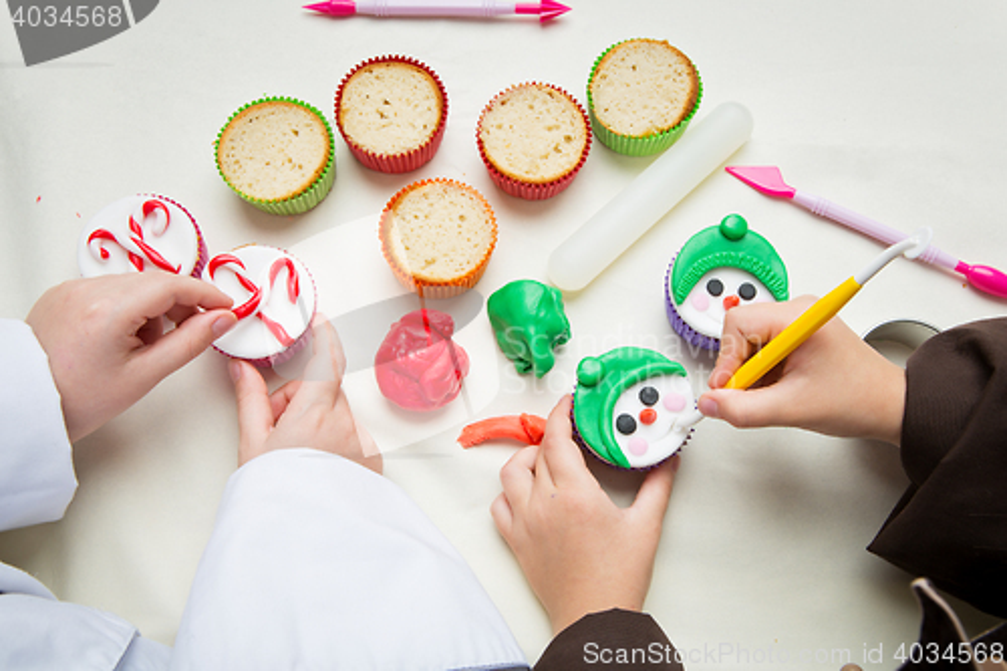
width of the green striped cupcake liner located at (303, 196):
73 millimetres
width (the white rolling pin):
27 millimetres
the white rolling pin span:
152 millimetres
the cupcake in paper liner located at (722, 279) size along longest axis:
71 millimetres
the red striped cupcake liner located at (395, 158) est. width:
69 millimetres
